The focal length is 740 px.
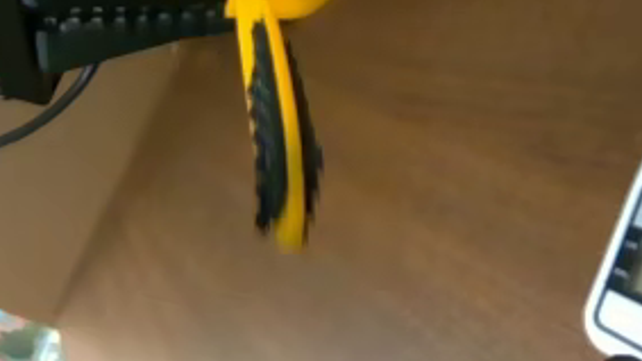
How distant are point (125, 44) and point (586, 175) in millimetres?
211

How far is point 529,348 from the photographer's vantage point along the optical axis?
318 mm

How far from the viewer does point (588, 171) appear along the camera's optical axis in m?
0.33

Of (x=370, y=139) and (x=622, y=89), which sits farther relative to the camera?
(x=370, y=139)

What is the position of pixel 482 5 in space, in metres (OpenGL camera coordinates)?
(0.094, 0.104, -0.440)

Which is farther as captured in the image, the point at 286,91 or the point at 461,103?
the point at 461,103

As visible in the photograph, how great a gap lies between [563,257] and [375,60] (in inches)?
9.20

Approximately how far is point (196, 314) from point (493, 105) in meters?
0.30

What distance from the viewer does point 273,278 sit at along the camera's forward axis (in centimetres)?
51.0

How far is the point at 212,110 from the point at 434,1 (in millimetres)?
322

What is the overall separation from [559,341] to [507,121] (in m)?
0.12

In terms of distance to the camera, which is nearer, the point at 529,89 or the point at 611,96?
the point at 611,96

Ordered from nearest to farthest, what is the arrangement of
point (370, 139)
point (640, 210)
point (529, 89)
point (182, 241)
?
point (640, 210)
point (529, 89)
point (370, 139)
point (182, 241)

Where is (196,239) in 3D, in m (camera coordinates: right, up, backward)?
(-0.110, -0.051, -0.644)

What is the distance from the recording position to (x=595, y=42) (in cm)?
35.4

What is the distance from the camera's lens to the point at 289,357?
1.501ft

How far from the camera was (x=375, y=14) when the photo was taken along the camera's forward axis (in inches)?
21.29

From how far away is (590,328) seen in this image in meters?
0.28

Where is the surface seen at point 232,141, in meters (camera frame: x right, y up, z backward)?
(-0.081, 0.036, -0.664)

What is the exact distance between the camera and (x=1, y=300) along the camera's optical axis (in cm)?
88.6

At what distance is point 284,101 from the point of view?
0.11 meters

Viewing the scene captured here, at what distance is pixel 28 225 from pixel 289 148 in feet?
2.77

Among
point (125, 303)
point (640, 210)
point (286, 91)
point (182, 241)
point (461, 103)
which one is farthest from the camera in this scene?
point (125, 303)
